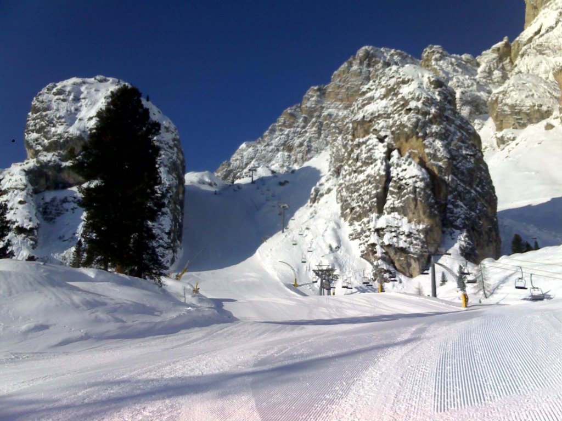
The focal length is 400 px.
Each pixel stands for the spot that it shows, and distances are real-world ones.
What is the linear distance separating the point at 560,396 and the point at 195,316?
6800 mm

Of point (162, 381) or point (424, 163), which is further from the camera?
point (424, 163)

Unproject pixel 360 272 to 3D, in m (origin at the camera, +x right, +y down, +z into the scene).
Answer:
(9.06, 7.01, 45.12)

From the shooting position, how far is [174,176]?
60.8 meters

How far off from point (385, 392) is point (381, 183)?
157 ft

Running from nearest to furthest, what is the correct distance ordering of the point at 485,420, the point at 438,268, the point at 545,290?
1. the point at 485,420
2. the point at 545,290
3. the point at 438,268

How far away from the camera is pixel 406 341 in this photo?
15.3ft

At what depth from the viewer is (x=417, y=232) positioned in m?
44.5

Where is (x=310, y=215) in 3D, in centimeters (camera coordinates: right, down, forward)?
(437, 69, 5922)

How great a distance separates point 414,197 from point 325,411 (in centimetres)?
4567

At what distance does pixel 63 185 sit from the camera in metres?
61.0

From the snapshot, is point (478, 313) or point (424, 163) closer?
point (478, 313)

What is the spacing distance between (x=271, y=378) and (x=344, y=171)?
178 ft

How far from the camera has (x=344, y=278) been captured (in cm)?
4384

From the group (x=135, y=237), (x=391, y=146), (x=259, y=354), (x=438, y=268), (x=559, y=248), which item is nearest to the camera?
(x=259, y=354)

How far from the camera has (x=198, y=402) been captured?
9.12 ft

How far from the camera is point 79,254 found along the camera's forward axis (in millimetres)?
34938

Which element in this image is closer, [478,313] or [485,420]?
[485,420]

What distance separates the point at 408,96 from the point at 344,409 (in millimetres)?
54796

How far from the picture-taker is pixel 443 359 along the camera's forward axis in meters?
3.49

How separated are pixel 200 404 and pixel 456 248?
1823 inches

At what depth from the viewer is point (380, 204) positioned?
48469mm

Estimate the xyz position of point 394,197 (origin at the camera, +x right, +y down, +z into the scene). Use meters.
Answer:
(13.57, -1.60, 47.38)
